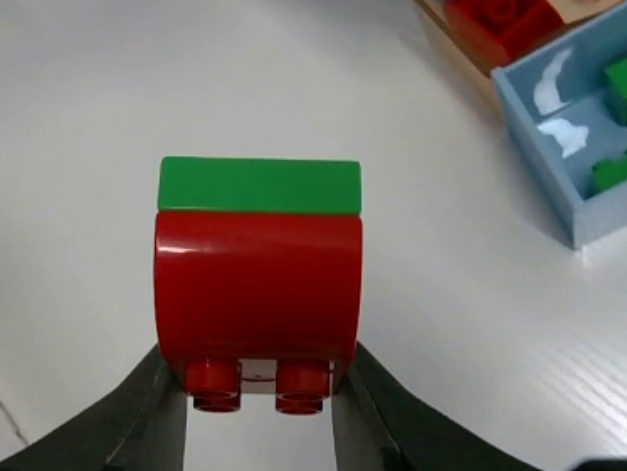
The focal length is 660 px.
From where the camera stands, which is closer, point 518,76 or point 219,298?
point 219,298

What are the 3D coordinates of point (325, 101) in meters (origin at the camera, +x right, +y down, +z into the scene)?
(0.007, -0.083, 0.414)

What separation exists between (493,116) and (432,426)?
307 millimetres

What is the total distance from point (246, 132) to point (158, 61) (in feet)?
0.32

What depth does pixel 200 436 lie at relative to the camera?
0.38 m

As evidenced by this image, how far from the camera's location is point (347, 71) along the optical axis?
41.4 cm

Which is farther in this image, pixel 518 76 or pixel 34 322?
pixel 34 322

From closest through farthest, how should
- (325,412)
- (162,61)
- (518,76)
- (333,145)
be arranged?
(518,76), (325,412), (333,145), (162,61)

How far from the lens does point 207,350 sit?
0.10 metres

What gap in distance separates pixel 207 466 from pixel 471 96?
26.0 centimetres

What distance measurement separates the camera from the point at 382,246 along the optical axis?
37.5 centimetres

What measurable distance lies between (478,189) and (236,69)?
183 millimetres

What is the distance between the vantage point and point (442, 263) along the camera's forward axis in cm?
36.2

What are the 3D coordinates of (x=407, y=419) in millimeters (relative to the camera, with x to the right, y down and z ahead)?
(13, 27, 95)

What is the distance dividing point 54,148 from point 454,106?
0.956ft

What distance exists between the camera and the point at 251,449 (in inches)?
14.54

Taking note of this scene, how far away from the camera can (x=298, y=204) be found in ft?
0.34

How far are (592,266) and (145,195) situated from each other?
27.7cm

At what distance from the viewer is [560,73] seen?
0.32 meters

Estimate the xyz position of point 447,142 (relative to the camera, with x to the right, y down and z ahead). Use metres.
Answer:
(0.075, -0.052, 0.379)

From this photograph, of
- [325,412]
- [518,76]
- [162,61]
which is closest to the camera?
[518,76]

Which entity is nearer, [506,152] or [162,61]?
[506,152]

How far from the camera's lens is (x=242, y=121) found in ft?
1.42
